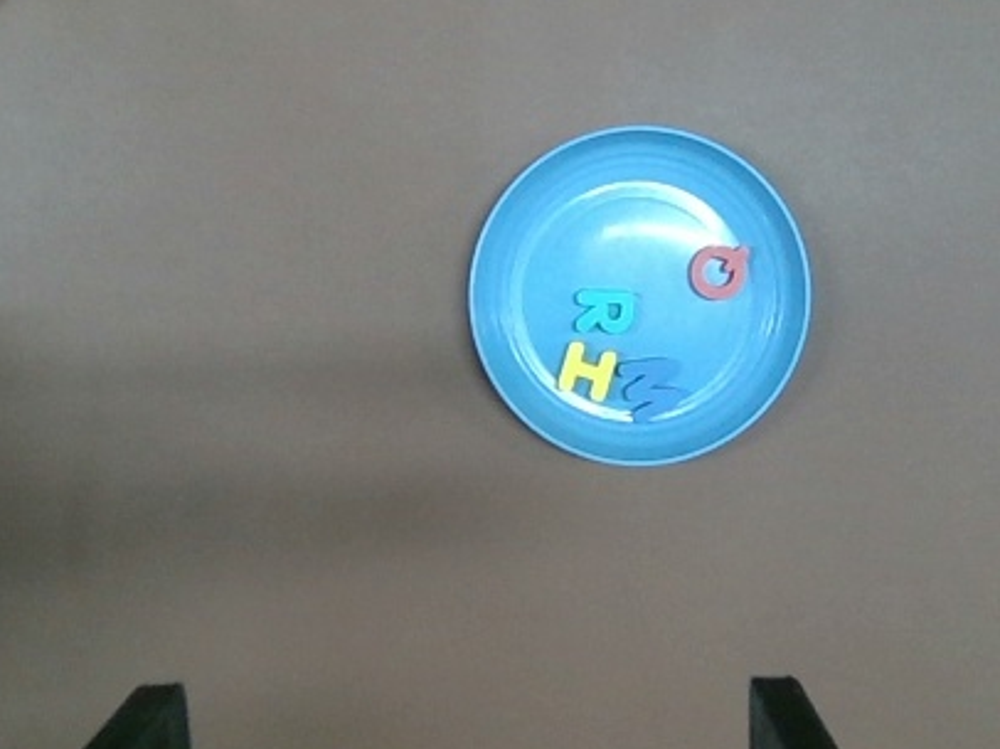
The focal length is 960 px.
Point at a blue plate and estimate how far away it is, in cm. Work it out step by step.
Position in the image: (641, 262)
Opposite edges: (471, 295), (809, 295)
Size in the image = 809 - 471 = 338 px
Real size ≈ 19.6 cm
Distance from the camera = focal length · real size / size in the image = 960 · 19.6 / 338 = 55.7 cm
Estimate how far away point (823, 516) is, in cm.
58.5
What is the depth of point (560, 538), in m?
0.595
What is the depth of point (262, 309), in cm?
58.9
